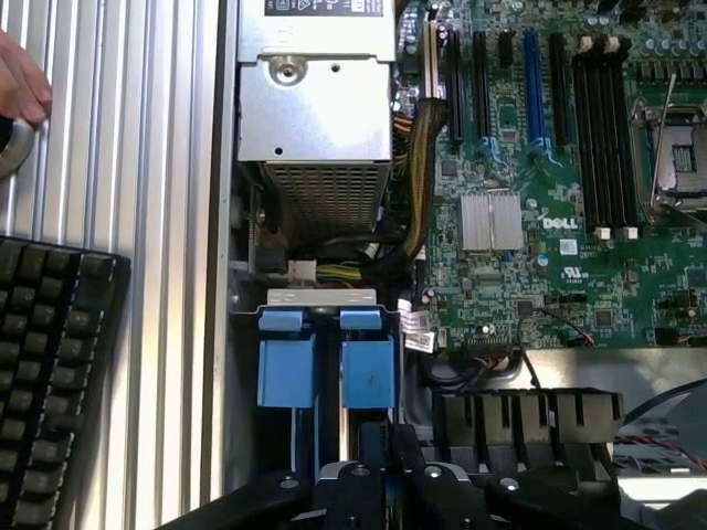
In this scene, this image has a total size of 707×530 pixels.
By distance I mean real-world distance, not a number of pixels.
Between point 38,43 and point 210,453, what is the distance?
0.394 metres

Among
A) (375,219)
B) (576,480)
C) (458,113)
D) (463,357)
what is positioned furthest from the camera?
(458,113)

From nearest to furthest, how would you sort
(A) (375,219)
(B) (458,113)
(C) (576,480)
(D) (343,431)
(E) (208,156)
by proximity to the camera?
1. (D) (343,431)
2. (C) (576,480)
3. (A) (375,219)
4. (B) (458,113)
5. (E) (208,156)

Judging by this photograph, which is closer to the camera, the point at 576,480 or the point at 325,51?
the point at 325,51

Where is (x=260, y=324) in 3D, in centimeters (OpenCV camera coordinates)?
(-3.6, 2.1, 17.1)

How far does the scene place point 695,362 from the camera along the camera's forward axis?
324 mm

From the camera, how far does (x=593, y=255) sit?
32.0cm

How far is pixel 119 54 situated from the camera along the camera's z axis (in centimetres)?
36.2

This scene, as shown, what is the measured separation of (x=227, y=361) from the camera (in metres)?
0.161

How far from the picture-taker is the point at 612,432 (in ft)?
0.757

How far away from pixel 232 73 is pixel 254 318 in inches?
3.94

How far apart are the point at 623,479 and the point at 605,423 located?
0.095 feet

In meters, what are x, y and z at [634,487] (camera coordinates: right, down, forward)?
(0.147, 0.113, 0.224)

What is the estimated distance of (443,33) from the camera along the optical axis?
33.4 centimetres

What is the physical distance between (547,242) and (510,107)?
0.355 feet

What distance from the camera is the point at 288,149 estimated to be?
0.175 metres

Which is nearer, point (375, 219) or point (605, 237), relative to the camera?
point (375, 219)

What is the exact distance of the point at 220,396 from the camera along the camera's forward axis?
15.7 cm

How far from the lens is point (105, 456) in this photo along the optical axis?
0.319 metres

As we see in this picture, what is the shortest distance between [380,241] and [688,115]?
11.20 inches

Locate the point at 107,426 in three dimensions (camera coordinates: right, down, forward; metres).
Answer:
(-0.183, 0.117, 0.321)

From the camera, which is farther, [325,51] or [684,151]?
[684,151]

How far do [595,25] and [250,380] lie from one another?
0.370m
